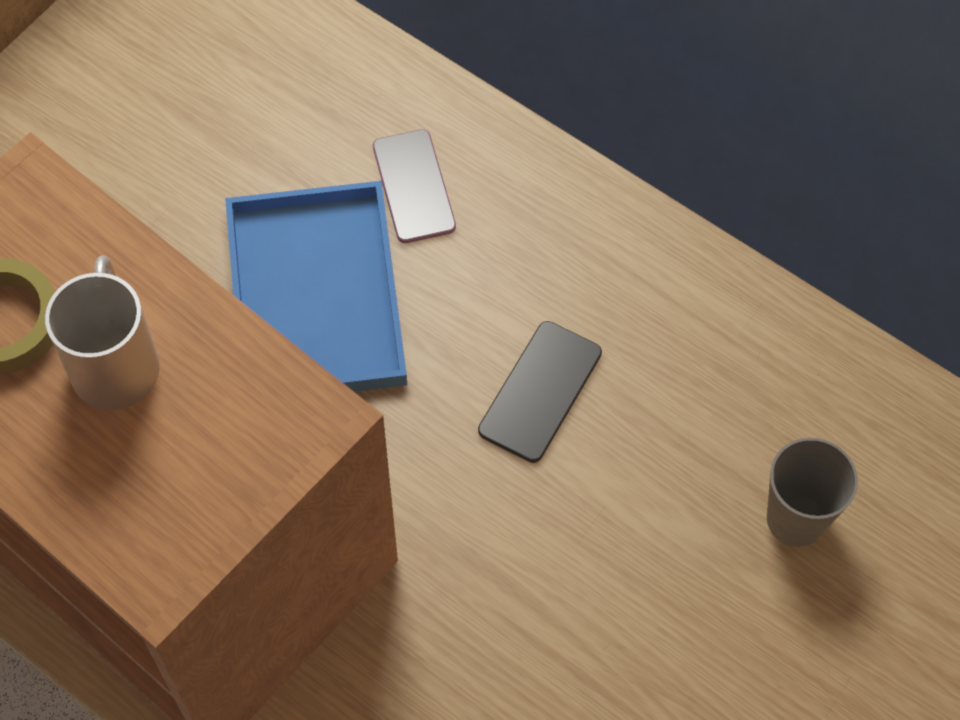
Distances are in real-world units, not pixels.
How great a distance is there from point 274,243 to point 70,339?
1.729 ft

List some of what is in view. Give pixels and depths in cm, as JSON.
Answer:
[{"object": "phone", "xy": [539, 391], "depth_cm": 197.6}, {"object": "cup", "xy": [808, 490], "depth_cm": 191.7}]

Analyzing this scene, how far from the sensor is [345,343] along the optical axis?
200.6cm

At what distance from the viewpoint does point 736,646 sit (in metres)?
1.857

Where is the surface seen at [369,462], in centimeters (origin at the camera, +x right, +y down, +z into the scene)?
(-9.9, 9.2, 161.8)

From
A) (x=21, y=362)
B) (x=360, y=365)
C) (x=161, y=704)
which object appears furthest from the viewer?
(x=360, y=365)

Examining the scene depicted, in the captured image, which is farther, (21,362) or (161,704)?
(161,704)

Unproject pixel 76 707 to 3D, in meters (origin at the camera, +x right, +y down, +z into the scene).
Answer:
(-0.589, 0.507, 2.639)

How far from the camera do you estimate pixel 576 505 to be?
6.317 feet

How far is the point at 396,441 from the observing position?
1957 millimetres

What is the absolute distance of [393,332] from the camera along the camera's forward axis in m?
2.013

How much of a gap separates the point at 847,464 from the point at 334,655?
21.93 inches

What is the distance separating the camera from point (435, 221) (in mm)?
2071

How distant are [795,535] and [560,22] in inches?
31.76

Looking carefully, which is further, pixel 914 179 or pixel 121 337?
pixel 914 179

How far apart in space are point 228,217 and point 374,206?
168mm

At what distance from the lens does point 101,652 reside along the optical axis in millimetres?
1832

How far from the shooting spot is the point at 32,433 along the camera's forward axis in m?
1.558
